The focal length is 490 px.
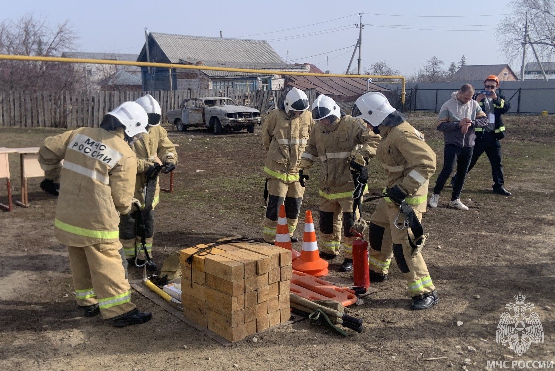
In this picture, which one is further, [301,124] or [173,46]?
[173,46]

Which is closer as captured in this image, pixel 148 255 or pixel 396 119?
pixel 396 119

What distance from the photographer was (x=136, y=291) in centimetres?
494

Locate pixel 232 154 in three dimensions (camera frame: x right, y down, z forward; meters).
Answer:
(-1.33, -0.90, 14.26)

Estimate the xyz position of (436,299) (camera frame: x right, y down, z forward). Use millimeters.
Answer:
(1481, 1067, 4539)

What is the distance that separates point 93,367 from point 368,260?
297 centimetres

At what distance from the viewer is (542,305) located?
4.51 m

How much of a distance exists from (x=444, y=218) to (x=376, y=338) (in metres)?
4.13

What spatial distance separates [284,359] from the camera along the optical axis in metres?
3.62

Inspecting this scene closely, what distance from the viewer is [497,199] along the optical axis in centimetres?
877

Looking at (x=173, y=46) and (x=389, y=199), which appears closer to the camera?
(x=389, y=199)

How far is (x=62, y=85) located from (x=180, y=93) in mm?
9328

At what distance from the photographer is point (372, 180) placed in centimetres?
1031

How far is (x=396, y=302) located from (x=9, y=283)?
398cm

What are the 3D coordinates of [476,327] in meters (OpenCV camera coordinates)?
(1.67, 1.19, 4.10)

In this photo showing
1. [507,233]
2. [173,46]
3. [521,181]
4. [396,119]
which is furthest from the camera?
[173,46]

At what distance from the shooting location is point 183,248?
20.4 ft

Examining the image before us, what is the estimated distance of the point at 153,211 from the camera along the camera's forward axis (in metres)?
5.71

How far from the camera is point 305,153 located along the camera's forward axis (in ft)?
19.5

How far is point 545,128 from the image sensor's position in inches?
834

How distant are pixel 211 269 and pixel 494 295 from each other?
2.81 metres

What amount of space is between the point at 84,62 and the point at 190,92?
15516 mm

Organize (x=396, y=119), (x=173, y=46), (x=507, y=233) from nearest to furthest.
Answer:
(x=396, y=119), (x=507, y=233), (x=173, y=46)
